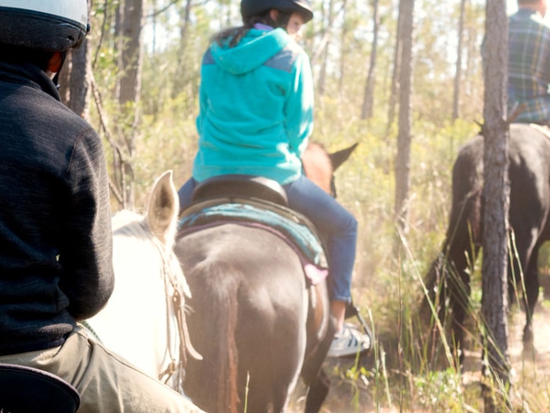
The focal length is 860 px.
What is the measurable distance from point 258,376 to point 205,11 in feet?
83.2

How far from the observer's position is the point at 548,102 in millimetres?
7476

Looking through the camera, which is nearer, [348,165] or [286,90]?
[286,90]

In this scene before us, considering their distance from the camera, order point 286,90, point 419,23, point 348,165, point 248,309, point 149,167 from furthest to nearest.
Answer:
point 419,23, point 348,165, point 149,167, point 286,90, point 248,309

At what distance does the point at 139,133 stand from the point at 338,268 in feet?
19.7

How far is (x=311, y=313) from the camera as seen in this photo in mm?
4312

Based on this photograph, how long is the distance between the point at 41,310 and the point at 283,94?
2.69 metres

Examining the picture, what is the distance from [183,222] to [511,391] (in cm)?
181

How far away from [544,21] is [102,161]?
19.0 ft

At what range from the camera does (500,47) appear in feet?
15.5

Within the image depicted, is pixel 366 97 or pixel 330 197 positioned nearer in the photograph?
pixel 330 197

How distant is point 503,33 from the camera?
15.5ft

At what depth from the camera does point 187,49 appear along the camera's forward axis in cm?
1893

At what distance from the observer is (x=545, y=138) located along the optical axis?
23.1 feet

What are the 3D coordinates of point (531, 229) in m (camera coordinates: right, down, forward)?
(2.02, 0.18, 6.75)

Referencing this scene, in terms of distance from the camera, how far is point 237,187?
4422 millimetres

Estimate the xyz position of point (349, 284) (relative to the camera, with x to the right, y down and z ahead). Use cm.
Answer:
(41, 43, 472)

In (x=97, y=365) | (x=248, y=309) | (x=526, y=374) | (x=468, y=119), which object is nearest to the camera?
(x=97, y=365)

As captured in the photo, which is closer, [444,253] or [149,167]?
[444,253]

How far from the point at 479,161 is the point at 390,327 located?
1.80 m

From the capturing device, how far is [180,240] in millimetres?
3863

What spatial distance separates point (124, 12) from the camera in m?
11.7

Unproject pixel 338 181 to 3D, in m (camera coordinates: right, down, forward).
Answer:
(0.83, -0.32, 11.18)
